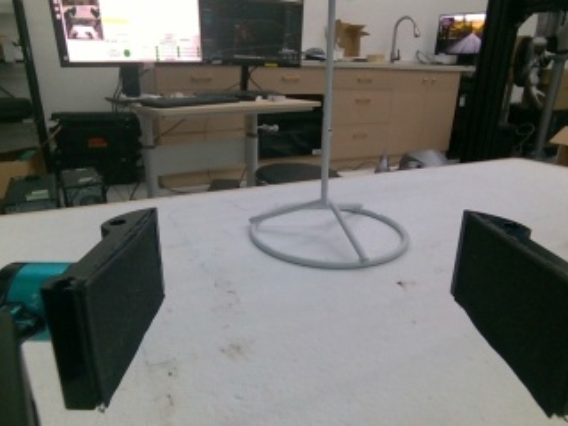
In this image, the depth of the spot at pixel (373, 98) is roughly 3.01 meters.
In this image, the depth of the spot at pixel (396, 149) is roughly 3.25 meters.
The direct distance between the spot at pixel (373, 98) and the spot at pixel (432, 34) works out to 1.02 meters.
